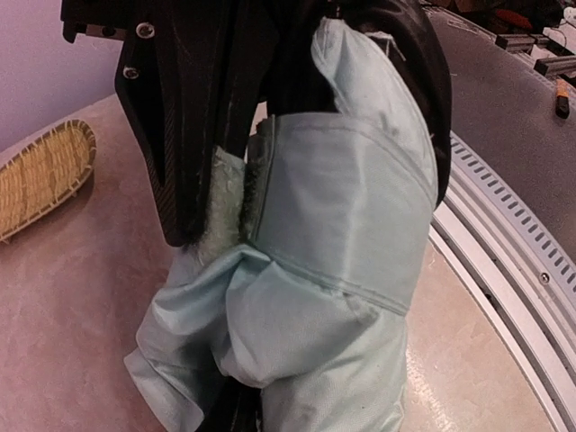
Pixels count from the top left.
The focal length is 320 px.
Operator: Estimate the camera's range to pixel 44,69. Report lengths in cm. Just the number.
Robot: 41.4
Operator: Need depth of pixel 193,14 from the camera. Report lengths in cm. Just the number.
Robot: 6.1
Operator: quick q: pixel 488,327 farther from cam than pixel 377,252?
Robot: yes
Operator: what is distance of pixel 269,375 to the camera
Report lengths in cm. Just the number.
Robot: 5.5
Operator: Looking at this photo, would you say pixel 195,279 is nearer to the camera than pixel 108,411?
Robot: yes
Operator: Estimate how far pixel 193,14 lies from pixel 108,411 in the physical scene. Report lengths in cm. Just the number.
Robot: 25.4
